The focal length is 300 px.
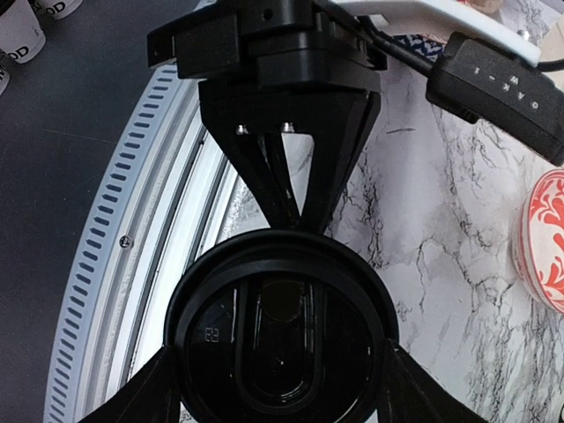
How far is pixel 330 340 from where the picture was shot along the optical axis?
0.298ft

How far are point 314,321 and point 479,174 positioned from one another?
0.230 m

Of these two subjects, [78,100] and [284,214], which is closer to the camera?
[284,214]

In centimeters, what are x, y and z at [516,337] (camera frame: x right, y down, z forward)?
(20.8, 11.0, 18.7)

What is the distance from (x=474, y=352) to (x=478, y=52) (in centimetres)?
22.5

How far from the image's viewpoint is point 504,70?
0.213 feet

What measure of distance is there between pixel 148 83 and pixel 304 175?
18.8 cm

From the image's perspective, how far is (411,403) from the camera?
67 mm

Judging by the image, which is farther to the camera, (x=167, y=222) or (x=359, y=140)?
(x=167, y=222)

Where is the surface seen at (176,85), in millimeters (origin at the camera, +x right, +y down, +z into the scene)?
(-96, -121, 271)

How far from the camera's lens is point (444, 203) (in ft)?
0.735

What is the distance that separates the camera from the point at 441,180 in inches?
9.03

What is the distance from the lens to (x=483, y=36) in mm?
67

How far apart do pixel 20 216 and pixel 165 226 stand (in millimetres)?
183

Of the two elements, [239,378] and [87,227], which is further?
[87,227]

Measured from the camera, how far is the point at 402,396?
0.073m

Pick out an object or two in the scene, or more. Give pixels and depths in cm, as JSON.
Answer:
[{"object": "black lid", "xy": [282, 339], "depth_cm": 9.2}]

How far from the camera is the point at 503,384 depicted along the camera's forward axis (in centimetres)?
17.7
